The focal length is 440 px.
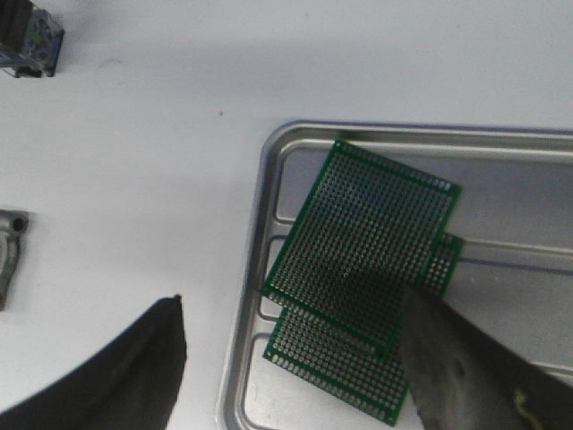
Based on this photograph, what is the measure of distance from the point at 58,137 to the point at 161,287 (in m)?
0.106

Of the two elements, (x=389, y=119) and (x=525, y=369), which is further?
(x=389, y=119)

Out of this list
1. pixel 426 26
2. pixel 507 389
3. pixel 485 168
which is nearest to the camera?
pixel 507 389

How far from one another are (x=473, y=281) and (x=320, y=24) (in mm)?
144

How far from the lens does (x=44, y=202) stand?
0.236 metres

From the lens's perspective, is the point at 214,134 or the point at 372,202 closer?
the point at 372,202

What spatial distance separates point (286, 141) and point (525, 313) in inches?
4.92

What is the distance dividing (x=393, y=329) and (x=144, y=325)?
11.5 centimetres

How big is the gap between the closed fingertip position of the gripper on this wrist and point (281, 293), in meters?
0.076

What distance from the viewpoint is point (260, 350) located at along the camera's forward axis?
19.4 cm

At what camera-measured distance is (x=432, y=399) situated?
0.097 meters

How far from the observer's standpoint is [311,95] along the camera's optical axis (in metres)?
0.217

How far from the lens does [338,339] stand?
0.184 m

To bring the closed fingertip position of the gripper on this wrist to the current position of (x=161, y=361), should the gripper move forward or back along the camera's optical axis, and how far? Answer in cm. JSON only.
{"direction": "back", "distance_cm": 1.9}

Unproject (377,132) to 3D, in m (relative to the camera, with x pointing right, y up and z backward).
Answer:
(0.040, 0.034, -0.201)

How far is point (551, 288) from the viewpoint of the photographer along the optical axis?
173 millimetres

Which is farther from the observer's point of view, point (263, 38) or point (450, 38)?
point (263, 38)

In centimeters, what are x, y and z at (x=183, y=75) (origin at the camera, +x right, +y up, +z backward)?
(-5.7, 7.0, -23.6)

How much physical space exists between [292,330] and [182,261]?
64 millimetres

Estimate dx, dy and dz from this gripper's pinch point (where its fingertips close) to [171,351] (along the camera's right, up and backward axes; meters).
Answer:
(-0.029, -0.003, 0.012)

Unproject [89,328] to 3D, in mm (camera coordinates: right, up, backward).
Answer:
(-98, -60, -215)

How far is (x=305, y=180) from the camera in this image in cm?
20.6

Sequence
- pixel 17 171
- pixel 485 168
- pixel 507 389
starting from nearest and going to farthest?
pixel 507 389 → pixel 485 168 → pixel 17 171

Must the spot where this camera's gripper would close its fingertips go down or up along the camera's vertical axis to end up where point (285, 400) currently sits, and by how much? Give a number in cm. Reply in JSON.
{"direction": "down", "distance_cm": 5.1}

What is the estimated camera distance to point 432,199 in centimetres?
18.9

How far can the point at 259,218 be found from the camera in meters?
0.206

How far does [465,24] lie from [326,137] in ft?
0.273
